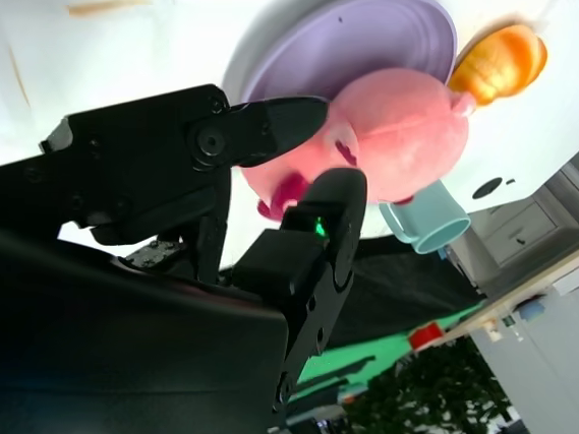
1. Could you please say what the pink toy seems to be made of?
Soft fabric with stuffing
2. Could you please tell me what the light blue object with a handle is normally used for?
Holding drinks
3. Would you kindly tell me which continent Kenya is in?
Africa
4. Give the depth of the doll at x=399, y=140 relative to the camera. Roughly is fine.
0.28 meters.
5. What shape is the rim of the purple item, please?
Round
